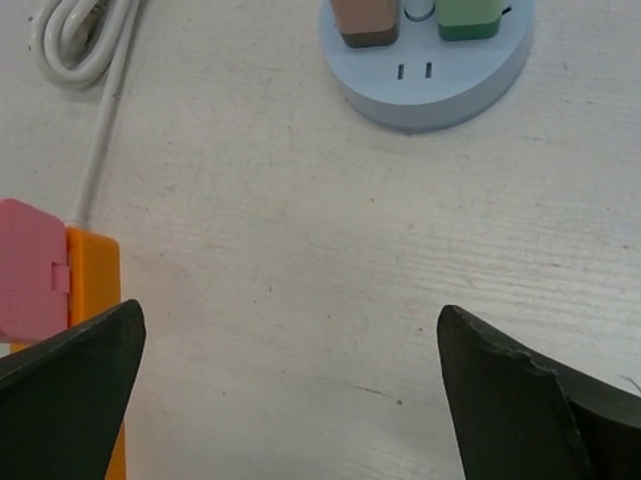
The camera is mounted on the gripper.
Held up as a printed transparency and seen from its printed side, which side of the round blue socket hub @ <424, 86> would the strip @ <97, 276> be on, right or left? Format: JSON
Answer: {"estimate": "left"}
Would someone who claims the pink adapter @ <8, 268> lies right of the image centre be mistaken? Format: JSON
Answer: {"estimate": "yes"}
If I add a logo on one half, which half keeps it off the round blue socket hub @ <424, 86>, right or left? Format: JSON
Answer: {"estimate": "left"}
Treated as a south-up map, would the pink adapter @ <8, 268> lie to the south of the round blue socket hub @ <424, 86>? Format: JSON
Answer: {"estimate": "no"}
If this image were a map with north pointing up, which of the round blue socket hub @ <424, 86> or the pink adapter @ <8, 268> would lie further north? Format: JSON
Answer: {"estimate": "the round blue socket hub"}
